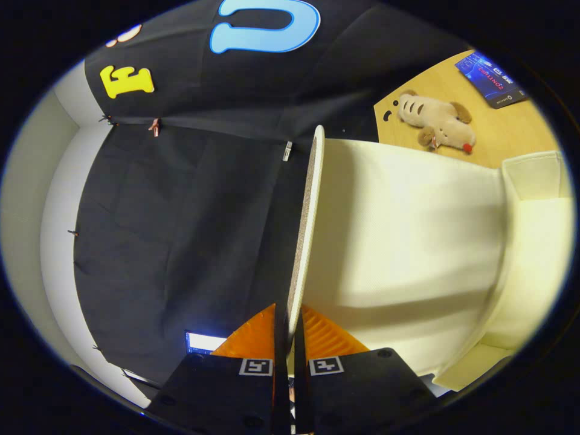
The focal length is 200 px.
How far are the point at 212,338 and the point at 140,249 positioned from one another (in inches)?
20.52

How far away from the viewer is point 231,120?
0.79m

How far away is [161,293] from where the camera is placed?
2.100ft

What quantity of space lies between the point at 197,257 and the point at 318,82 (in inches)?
35.30

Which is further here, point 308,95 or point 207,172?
point 207,172

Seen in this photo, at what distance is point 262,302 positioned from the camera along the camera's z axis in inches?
29.73

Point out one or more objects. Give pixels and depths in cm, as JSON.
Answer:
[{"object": "small lit screen", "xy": [202, 342], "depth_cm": 60.6}]

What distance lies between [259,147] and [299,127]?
212mm

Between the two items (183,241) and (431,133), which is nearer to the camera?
(431,133)

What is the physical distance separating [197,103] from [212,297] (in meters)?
0.96

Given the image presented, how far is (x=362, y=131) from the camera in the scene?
78.9 centimetres

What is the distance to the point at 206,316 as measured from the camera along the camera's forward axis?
2.241 ft

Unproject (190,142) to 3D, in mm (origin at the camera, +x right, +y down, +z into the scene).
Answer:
(-451, -396, 766)

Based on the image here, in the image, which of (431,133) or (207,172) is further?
(207,172)

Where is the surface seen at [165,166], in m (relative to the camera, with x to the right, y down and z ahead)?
(-0.543, -0.263, 0.722)

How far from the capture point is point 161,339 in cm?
58.6

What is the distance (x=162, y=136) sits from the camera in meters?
0.73

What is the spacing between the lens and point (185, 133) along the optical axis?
763 millimetres
